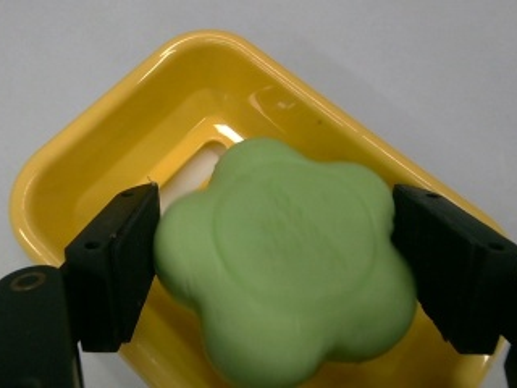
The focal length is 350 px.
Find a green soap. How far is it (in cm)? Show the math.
Pixel: (280, 262)
Edges: (242, 142), (319, 365)
Apparent size = √((319 − 242)² + (365 − 142)²) = 236 px
Actual size ≈ 6.0 cm
Distance from the camera = focal length × actual size / apparent size = 350 × 6.0 / 236 = 8.9 cm
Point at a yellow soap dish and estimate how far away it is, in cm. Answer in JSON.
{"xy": [209, 94], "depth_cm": 13.3}
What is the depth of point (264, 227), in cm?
8.7
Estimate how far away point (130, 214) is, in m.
0.076
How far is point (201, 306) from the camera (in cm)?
8.5
